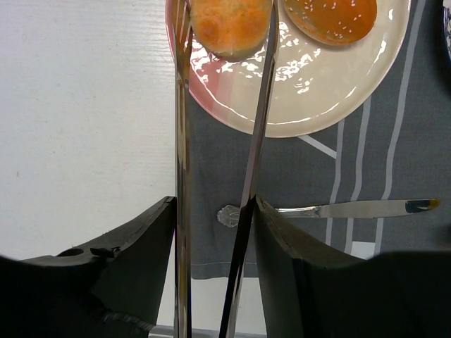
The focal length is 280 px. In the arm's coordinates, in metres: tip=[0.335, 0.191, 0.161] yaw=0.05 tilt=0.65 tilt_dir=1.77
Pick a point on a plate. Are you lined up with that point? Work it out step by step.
Plate: pixel (331, 105)
Going straight down, the gripper lands at: (235, 156)
Gap right in the picture ~ 0.091 m
Gap up in the picture ~ 0.053 m
Picture right, in the arm's axes = (cos(yaw), sin(yaw)) = (cos(0.05), sin(0.05)) = (0.999, 0.050)
Picture up, in the arm's axes = (-sin(yaw), cos(yaw)) = (-0.050, 0.999)
Move = gap right * picture right + gap up * picture up = 0.091 * (0.999, 0.050) + 0.053 * (-0.050, 0.999) = (0.088, 0.057) m
New position = tip + move = (0.335, 0.191) + (0.088, 0.057) = (0.423, 0.248) m
Distance to move = sqrt(0.088**2 + 0.057**2) = 0.105 m
Lined up (within 0.02 m)? 0.105 >= 0.02, so no
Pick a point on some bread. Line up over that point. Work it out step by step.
Bread: pixel (228, 28)
Going straight down, the gripper lands at: (235, 156)
Gap right in the picture ~ -0.004 m
Gap up in the picture ~ 0.111 m
Picture right, in the arm's axes = (cos(yaw), sin(yaw)) = (cos(0.05), sin(0.05)) = (0.999, 0.050)
Picture up, in the arm's axes = (-sin(yaw), cos(yaw)) = (-0.050, 0.999)
Move = gap right * picture right + gap up * picture up = -0.004 * (0.999, 0.050) + 0.111 * (-0.050, 0.999) = (-0.010, 0.111) m
New position = tip + move = (0.335, 0.191) + (-0.010, 0.111) = (0.325, 0.302) m
Distance to move = sqrt((-0.010)**2 + 0.111**2) = 0.111 m
Lined up before the move (within 0.02 m)? 0.111 >= 0.02, so no
